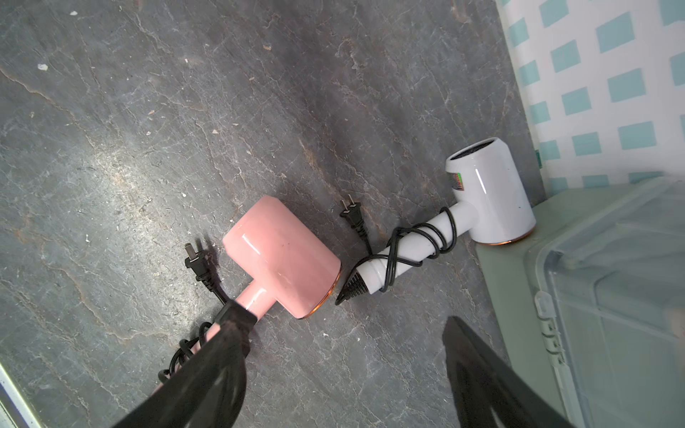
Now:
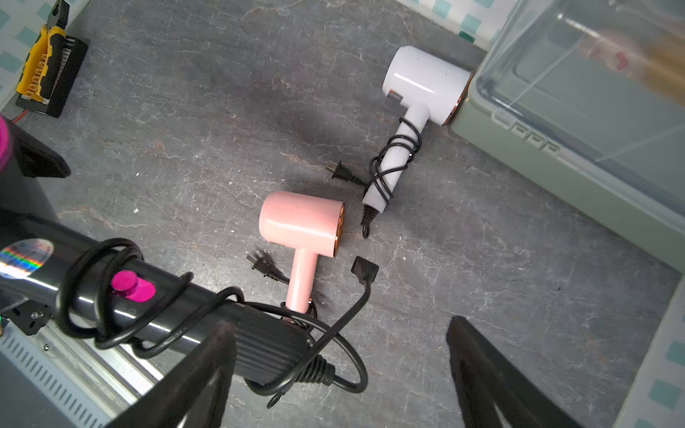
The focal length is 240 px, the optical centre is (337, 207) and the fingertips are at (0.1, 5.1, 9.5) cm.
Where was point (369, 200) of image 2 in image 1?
[366, 275]
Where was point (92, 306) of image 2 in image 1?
out of view
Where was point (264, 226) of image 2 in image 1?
[236, 240]
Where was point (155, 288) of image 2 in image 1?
out of view
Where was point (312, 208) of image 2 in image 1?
[304, 256]
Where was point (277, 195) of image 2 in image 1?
[271, 209]
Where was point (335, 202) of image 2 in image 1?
[332, 259]
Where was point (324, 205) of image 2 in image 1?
[319, 257]
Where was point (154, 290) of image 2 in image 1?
out of view
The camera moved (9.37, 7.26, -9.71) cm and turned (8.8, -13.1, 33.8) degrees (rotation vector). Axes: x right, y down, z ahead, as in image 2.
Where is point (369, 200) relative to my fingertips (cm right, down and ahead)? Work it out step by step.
Same point in image 1: (366, 275)
Lens distortion: small
Corrected for the turn = (366, 275) rotated by (-8.8, 13.1, -33.8) degrees = (474, 273)
Shift in x = 474 - 369 = 105 px
Pixels from centre = 474 - 337 = 137 px
Depth = (focal length · move right - pixels from centre · move ahead) / shift = (240 · 9.37 - 137 · (-9.71)) / 105 = (2248.8 - (-1330.27)) / 105 = 3579.07 / 105 = 34.1 cm
Right of the camera = (x - centre x) · depth / focal length = (369 - 337) · 34.1 / 240 = 4.5 cm
Down from the camera = (y - centre y) · depth / focal length = (200 - 207) · 34.1 / 240 = -1.0 cm
Offset = (right, down, depth) - fingertips = (4.5, -1.0, 34.1) - (0.1, 5.1, 9.5) = (4.4, -6.1, 24.6) cm
Between the fingers? no
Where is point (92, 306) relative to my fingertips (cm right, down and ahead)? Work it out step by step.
Same point in image 1: out of view, so can't triangulate
Depth ≈ 14.1 cm
Right of the camera ≈ -14.4 cm
Down from the camera ≈ 5.5 cm
Offset = (right, down, depth) - fingertips = (-14.4, 5.5, 14.1) - (0.1, 5.1, 9.5) = (-14.5, 0.4, 4.6) cm
Between the fingers? no
